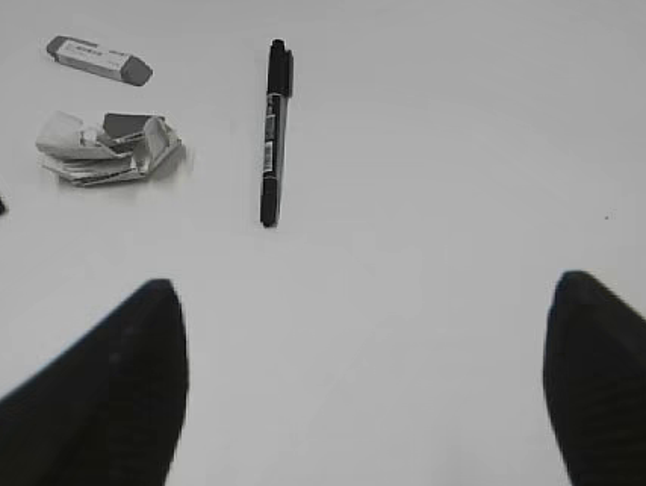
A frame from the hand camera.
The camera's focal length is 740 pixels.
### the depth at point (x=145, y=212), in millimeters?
407

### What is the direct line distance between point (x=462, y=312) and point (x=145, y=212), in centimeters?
17.5

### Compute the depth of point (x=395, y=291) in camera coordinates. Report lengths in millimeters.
376

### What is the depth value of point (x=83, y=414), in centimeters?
8.6

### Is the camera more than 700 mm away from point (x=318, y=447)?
no

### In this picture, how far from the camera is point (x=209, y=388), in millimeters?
353

